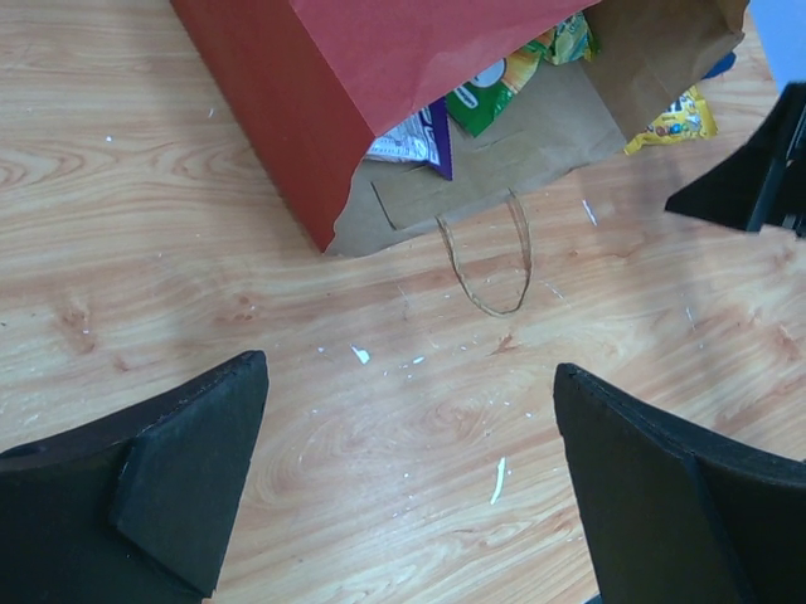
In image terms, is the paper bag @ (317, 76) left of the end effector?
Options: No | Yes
Yes
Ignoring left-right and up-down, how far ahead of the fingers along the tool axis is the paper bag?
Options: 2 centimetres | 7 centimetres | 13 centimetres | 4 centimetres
13 centimetres
